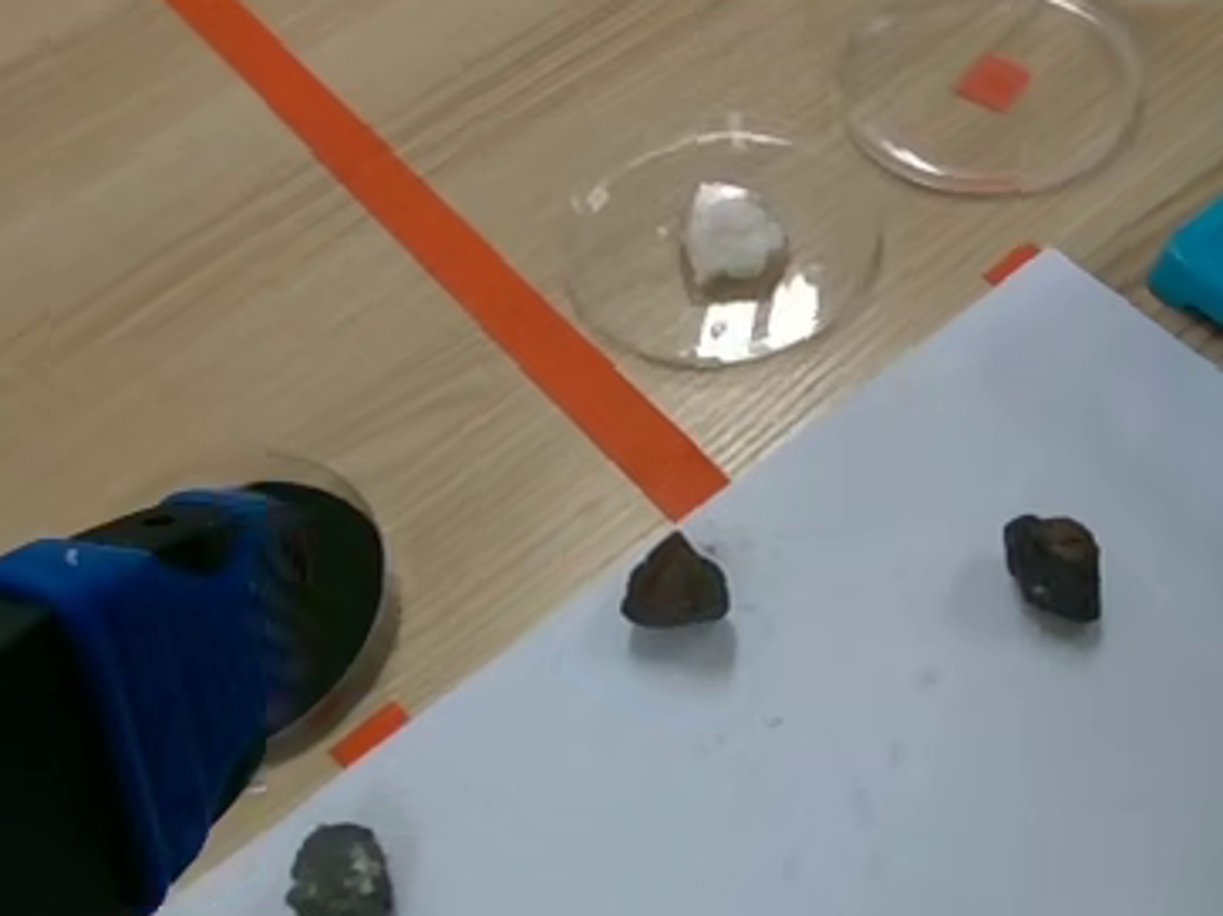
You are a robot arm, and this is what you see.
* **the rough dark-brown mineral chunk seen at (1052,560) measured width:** 2.0 centimetres
